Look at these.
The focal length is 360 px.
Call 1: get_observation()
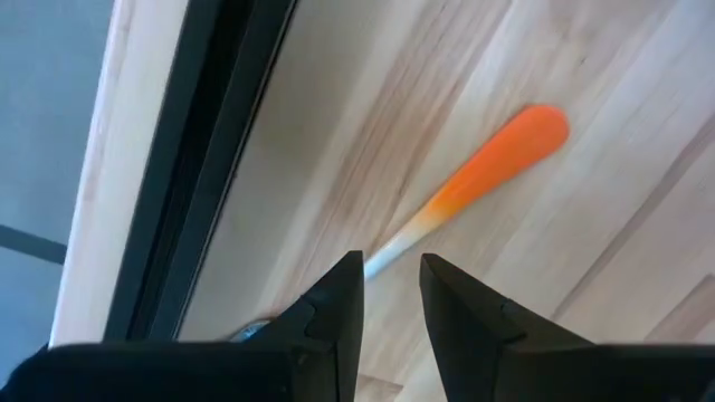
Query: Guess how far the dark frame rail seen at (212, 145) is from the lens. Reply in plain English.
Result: Close to 9.2 centimeters.
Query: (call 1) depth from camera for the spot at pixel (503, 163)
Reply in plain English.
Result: It's 11.7 centimeters away.
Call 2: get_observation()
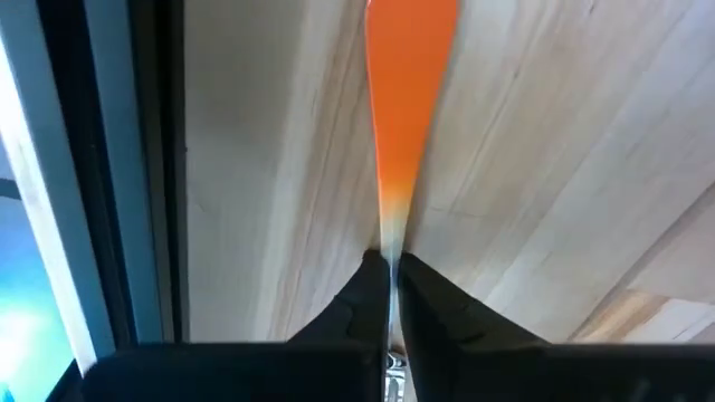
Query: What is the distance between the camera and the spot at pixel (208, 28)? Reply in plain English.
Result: That's 7.0 centimeters.
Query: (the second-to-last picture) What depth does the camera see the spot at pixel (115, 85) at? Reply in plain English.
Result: Depth: 9.4 centimeters.
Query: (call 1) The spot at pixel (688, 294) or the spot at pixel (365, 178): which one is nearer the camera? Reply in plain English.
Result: The closer one is the spot at pixel (365, 178).
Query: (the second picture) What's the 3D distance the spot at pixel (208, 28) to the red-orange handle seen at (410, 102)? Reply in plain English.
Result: I'd say 4.3 centimeters.
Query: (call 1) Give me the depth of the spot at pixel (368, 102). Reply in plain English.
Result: I'd estimate 10.6 centimeters.
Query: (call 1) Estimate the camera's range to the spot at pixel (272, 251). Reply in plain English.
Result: The camera is 12.5 centimeters from the spot at pixel (272, 251).
